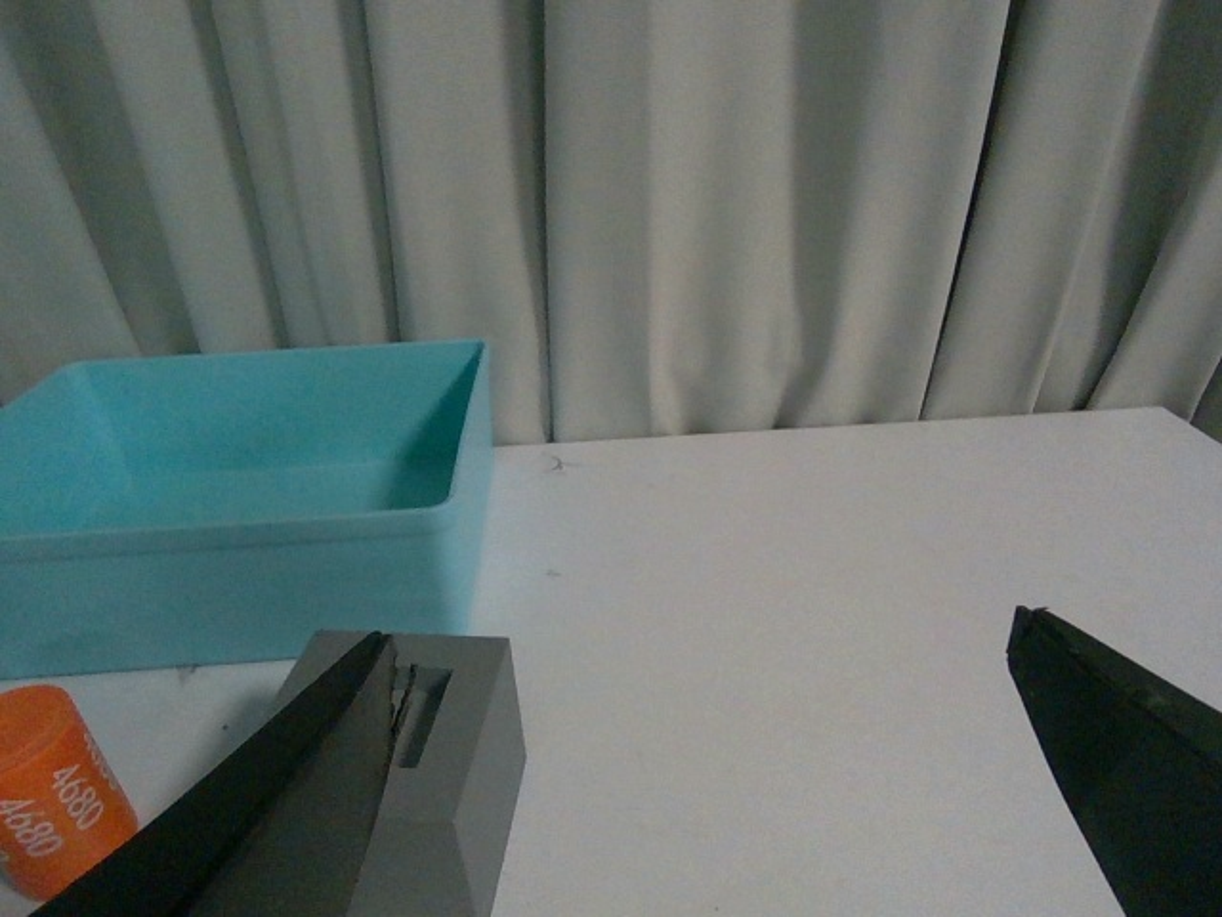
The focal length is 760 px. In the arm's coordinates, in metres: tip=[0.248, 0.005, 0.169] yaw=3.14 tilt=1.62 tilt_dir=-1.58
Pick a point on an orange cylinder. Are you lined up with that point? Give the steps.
Orange cylinder: at (65, 810)
Going straight down, the gripper lands: below the image
Gap right in the image ≈ -0.234 m
Gap up in the image ≈ 0.126 m
Image right, in the arm's axes = (cos(yaw), sin(yaw)) = (cos(3.14), sin(3.14)) = (-1.000, 0.002)
Image up, in the arm's axes = (-sin(yaw), cos(yaw)) = (-0.002, -1.000)
Move = gap right * image right + gap up * image up = -0.234 * (-1.000, 0.002) + 0.126 * (-0.002, -1.000) = (0.234, -0.126) m
Goal = tip + move = (0.248, 0.005) + (0.234, -0.126) = (0.482, -0.121) m
Distance to move = sqrt(0.234^2 + (-0.126)^2) = 0.266 m
Lined up (within 0.02 m)? 0.266 >= 0.02, so no
